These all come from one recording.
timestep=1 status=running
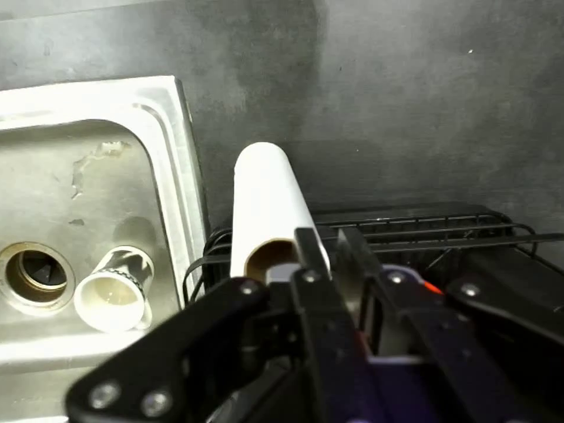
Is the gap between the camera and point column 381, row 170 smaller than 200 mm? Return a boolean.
false

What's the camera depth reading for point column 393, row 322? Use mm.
around 123 mm

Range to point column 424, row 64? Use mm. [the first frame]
around 391 mm

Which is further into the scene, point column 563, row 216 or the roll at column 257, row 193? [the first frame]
point column 563, row 216

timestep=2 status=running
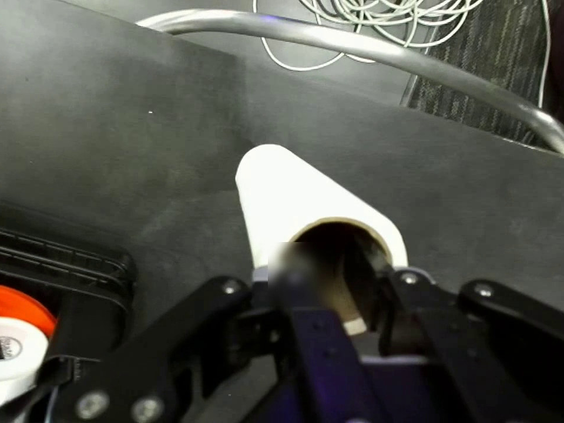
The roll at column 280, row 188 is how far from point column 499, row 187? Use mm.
around 355 mm

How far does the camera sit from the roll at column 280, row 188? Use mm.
around 190 mm

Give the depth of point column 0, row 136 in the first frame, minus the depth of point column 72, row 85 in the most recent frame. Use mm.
137 mm

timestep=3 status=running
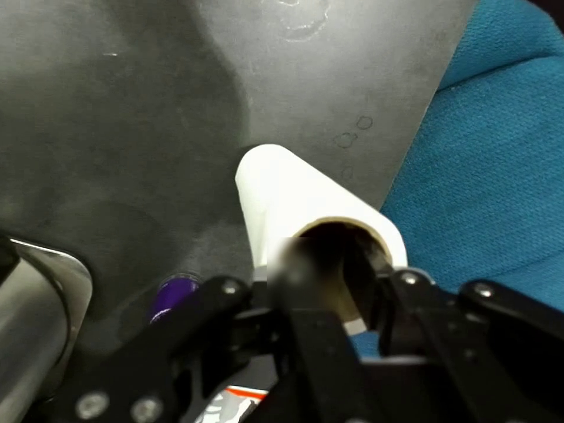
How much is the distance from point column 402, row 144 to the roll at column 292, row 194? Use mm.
around 226 mm

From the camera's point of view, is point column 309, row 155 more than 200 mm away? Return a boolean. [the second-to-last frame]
true

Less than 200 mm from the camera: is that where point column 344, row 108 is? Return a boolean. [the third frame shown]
false

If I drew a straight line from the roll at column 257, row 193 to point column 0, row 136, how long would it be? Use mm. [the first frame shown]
around 418 mm

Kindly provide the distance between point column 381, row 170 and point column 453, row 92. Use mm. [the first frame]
around 93 mm

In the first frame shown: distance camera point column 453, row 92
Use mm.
around 402 mm

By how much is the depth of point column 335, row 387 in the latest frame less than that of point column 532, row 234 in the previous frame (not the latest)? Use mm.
411 mm

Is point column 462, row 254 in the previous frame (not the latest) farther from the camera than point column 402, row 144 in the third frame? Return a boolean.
true

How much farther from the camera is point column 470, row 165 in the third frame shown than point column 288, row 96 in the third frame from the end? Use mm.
539 mm

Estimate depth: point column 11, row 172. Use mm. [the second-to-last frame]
around 402 mm

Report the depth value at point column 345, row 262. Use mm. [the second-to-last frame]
around 184 mm

